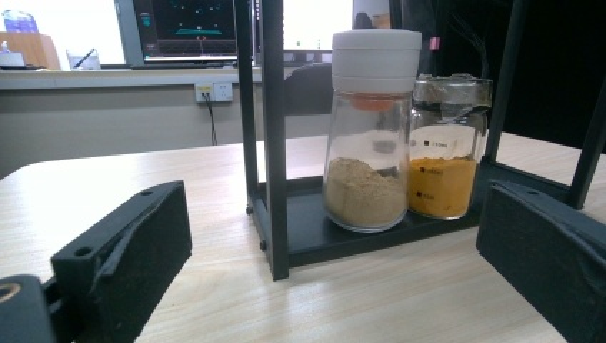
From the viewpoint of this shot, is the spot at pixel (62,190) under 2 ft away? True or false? True
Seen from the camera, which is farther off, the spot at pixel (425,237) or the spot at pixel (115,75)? spot at pixel (115,75)
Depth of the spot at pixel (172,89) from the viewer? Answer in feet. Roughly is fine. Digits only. 5
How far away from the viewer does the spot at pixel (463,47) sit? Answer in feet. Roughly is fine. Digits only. 5
